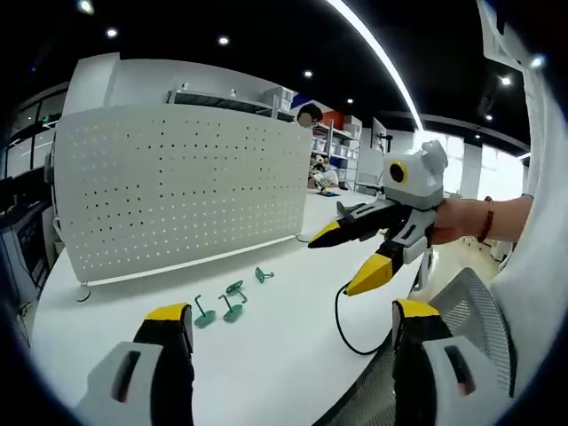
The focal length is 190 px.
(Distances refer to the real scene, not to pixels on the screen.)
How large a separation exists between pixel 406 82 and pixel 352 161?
8.806ft

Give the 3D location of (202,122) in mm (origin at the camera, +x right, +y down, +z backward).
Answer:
(-186, -203, -338)

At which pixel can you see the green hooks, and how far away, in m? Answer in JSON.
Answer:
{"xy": [233, 313], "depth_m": 0.286}

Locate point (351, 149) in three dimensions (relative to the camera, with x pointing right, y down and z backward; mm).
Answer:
(1574, -1713, -4372)

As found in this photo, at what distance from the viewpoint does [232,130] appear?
1.288ft

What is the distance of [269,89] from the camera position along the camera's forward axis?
270.5 centimetres

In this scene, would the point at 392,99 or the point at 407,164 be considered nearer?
the point at 407,164

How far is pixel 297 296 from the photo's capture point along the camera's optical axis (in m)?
0.359

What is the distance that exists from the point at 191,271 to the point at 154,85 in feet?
9.259

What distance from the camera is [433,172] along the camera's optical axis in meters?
0.160

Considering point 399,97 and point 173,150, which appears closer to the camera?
point 173,150

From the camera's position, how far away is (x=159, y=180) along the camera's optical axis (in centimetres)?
31.3

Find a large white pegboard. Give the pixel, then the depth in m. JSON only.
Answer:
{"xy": [177, 191], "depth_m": 0.349}

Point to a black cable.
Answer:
[336, 315]

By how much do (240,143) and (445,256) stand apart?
329.9cm

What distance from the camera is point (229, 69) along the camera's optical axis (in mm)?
2284

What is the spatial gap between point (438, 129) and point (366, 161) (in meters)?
2.578

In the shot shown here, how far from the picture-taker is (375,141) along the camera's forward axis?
1811mm

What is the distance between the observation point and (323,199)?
4.526 ft

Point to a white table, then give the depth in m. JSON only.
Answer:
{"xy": [292, 346], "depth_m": 0.239}

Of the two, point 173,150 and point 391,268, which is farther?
point 173,150
